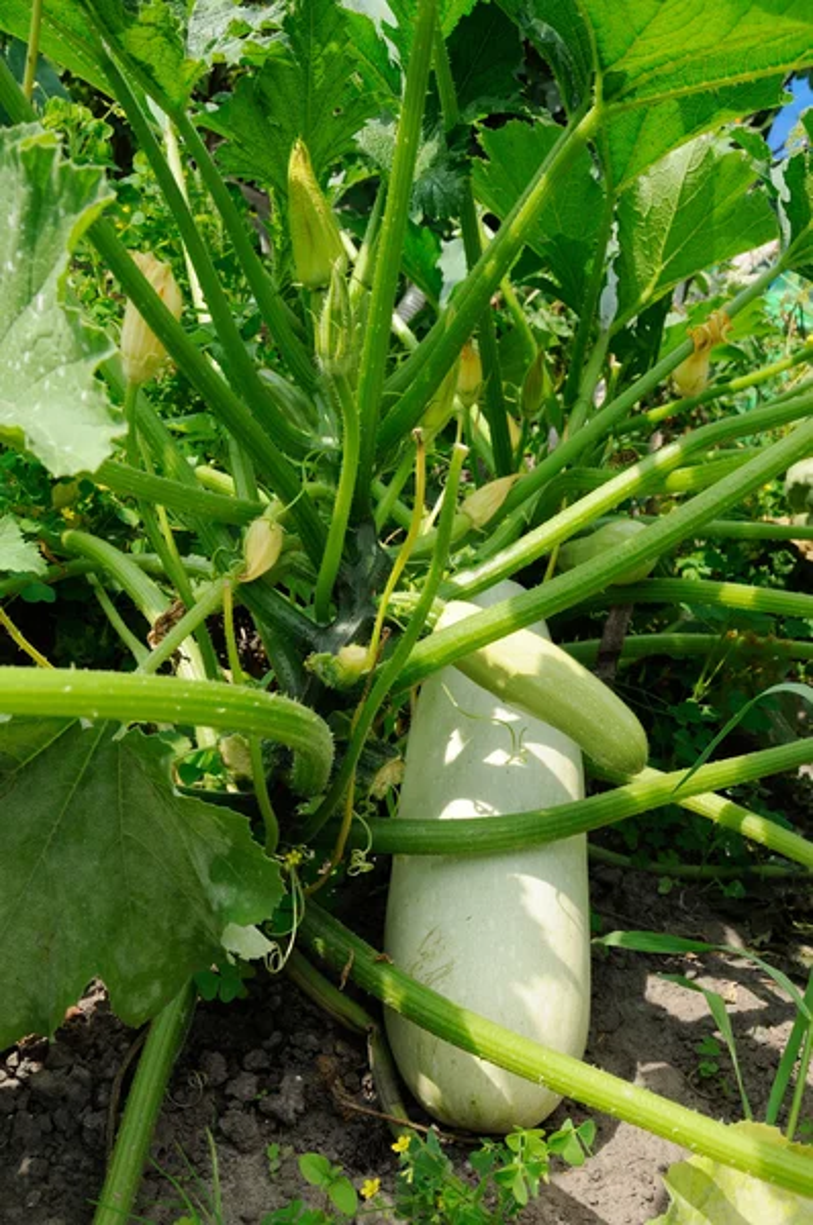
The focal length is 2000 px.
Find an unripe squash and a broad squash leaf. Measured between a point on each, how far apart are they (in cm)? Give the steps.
Unripe squash: at (491, 901), depth: about 115.7 cm
Broad squash leaf: at (687, 219), depth: about 130.6 cm
Offset in the image plane: about 44.4 cm
Depth offset = 130.6 - 115.7 = 14.9 cm
Straight-line distance = sqrt(offset in the image plane^2 + depth offset^2) = sqrt(44.4^2 + 14.9^2) = 46.8 cm
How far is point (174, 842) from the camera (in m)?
1.026
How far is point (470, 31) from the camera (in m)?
1.200
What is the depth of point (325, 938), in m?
1.129
